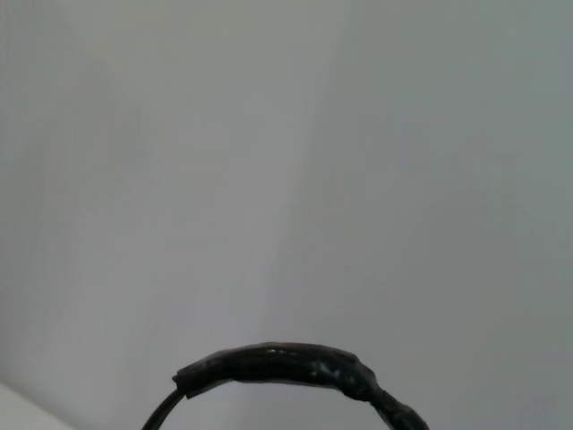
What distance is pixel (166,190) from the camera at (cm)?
About 51.5cm from the camera.
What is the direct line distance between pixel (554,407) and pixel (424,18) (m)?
~0.277m
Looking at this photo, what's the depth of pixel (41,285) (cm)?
Maybe 60.0cm.
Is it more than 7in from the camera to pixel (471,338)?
yes
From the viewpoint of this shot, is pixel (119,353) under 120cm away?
yes
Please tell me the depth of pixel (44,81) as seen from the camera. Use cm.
Depth: 61.9cm.
